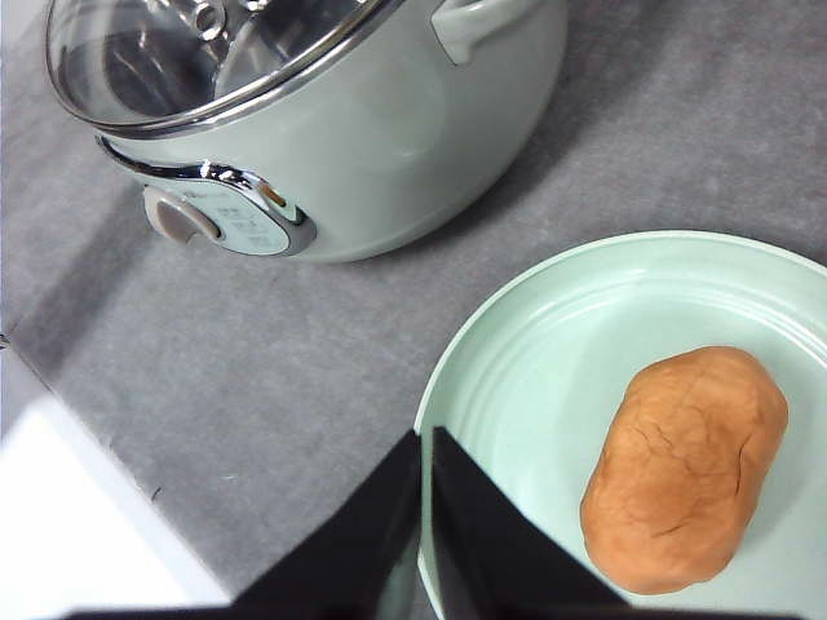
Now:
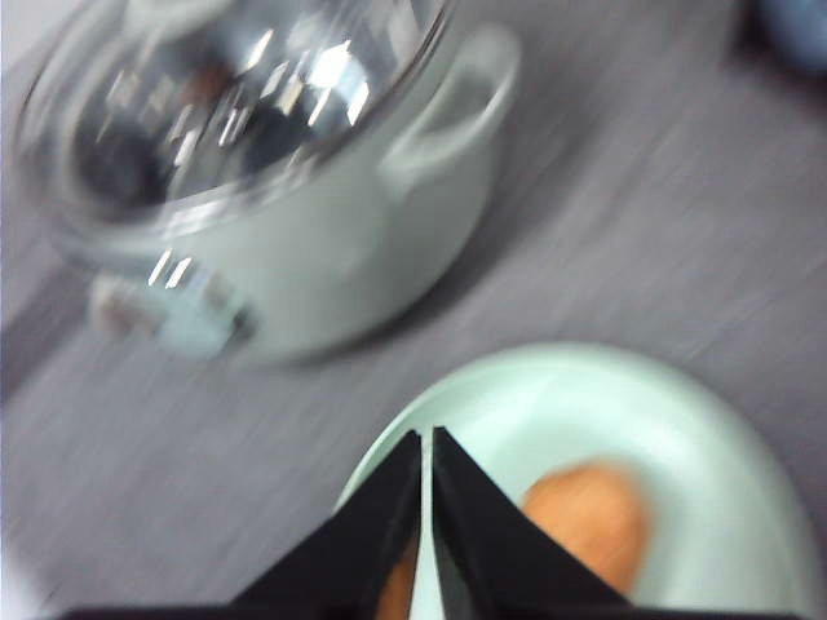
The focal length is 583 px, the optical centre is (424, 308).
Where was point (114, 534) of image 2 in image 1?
[207, 436]
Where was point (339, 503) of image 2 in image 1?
[417, 405]
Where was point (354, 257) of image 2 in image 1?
[413, 141]
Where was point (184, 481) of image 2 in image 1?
[266, 385]
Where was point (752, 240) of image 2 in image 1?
out of view
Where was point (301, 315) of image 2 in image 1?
[362, 212]
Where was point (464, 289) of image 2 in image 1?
[542, 171]
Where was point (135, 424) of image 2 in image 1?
[215, 332]
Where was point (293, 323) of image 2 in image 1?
[355, 221]
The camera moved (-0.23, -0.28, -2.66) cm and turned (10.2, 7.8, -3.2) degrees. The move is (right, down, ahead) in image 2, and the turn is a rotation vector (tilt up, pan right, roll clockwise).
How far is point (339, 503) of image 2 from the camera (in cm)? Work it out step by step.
In image 1: (417, 405)
Lens distortion: small
Without the rotation = (417, 405) rotated by (-10.2, -7.8, 3.2) degrees = (326, 515)
Parallax in x = 326 - 339 = -13 px
Pixels from centre = 326 - 424 = -98 px
Depth = (focal length * move right - pixels from centre * move ahead) / parallax = (583 * (-0.23) - (-98) * (-2.66)) / (-13) = (-134.09 - 260.68) / (-13) = -394.77 / (-13) = 30.4 cm
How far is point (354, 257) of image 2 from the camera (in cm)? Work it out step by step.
In image 1: (413, 141)
Lens distortion: small
Without the rotation = (413, 141) rotated by (-10.2, -7.8, 3.2) degrees = (341, 245)
Parallax in x = 341 - 354 = -13 px
Pixels from centre = 341 - 424 = -83 px
Depth = (focal length * move right - pixels from centre * move ahead) / parallax = (583 * (-0.23) - (-83) * (-2.66)) / (-13) = (-134.09 - 220.78) / (-13) = -354.87 / (-13) = 27.3 cm
